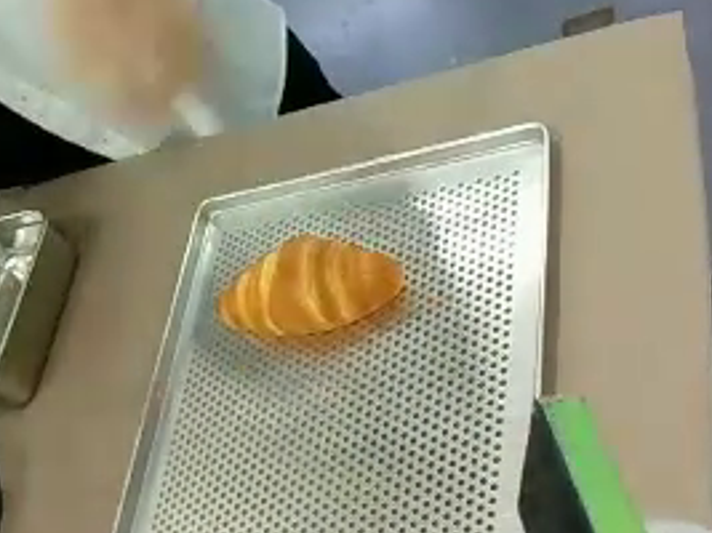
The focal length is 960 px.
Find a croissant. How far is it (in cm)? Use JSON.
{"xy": [305, 286], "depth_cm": 63.3}
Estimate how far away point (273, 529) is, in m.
0.583
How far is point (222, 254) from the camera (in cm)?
76.3
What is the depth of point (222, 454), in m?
0.644
